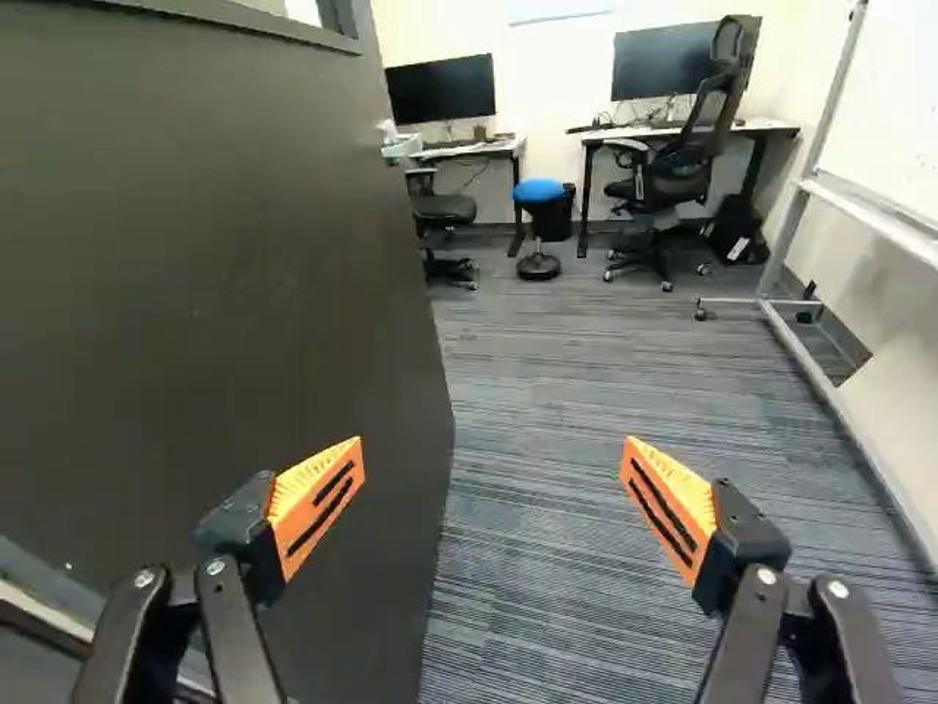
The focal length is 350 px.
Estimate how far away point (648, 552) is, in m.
0.976
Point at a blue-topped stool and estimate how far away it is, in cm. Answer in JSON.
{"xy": [545, 198], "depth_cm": 204.8}
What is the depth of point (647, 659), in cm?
79.7
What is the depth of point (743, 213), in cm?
227.8
